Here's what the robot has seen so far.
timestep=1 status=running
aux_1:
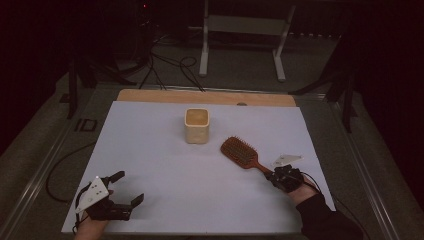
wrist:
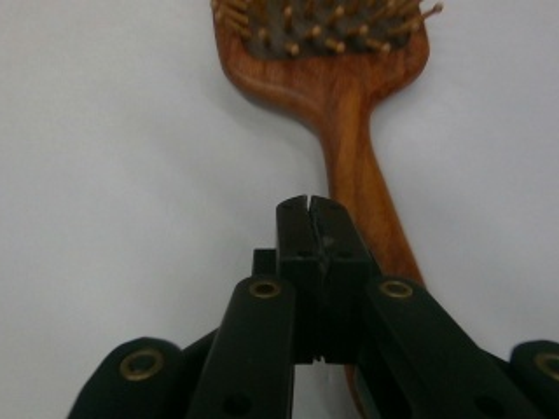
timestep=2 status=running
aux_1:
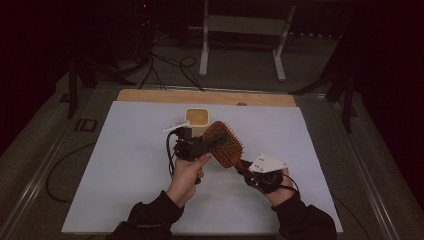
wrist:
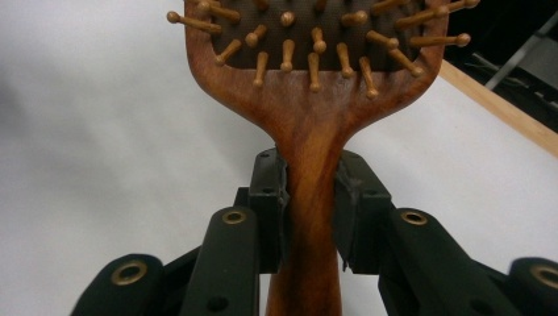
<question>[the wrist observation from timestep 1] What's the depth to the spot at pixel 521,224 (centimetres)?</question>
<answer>14.0 cm</answer>
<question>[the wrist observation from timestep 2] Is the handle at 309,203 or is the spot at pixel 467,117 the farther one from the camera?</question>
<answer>The spot at pixel 467,117</answer>
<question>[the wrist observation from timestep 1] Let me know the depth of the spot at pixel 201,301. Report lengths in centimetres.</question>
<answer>12.3 cm</answer>
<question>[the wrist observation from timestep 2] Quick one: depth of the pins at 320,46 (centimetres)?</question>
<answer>7.3 cm</answer>
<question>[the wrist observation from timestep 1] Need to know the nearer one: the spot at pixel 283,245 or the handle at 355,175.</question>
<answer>The spot at pixel 283,245</answer>
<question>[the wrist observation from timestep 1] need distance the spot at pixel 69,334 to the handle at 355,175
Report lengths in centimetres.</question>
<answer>10.5 cm</answer>
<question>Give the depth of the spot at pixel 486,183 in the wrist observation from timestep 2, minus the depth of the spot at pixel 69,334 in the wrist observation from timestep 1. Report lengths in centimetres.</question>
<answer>15.3 cm</answer>
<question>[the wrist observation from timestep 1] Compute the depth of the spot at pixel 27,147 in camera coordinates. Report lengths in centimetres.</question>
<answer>13.6 cm</answer>
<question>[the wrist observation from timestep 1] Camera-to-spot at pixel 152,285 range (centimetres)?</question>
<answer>12.3 cm</answer>
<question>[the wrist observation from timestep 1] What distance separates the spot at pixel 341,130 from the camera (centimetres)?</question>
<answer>13.3 cm</answer>
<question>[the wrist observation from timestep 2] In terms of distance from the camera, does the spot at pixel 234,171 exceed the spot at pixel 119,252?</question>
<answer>Yes</answer>
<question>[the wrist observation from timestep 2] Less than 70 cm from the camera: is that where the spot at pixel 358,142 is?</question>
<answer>Yes</answer>
